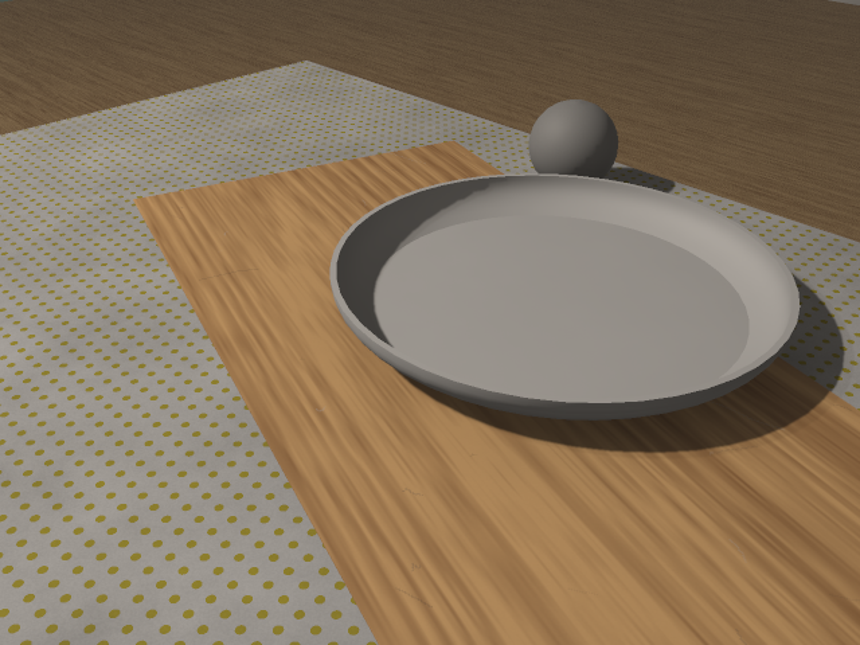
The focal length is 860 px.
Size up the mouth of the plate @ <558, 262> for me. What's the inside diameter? 214 millimeters
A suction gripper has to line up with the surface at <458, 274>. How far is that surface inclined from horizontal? 0°
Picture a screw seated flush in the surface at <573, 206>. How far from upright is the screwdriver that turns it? 35°
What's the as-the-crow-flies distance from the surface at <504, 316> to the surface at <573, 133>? 158 millimeters
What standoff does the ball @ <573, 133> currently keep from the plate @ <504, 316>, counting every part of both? 14 millimeters
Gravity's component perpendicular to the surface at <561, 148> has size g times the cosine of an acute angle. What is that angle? 75°
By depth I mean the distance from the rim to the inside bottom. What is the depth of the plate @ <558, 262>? 19 millimeters
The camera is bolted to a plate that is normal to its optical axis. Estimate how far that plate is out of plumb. 33°
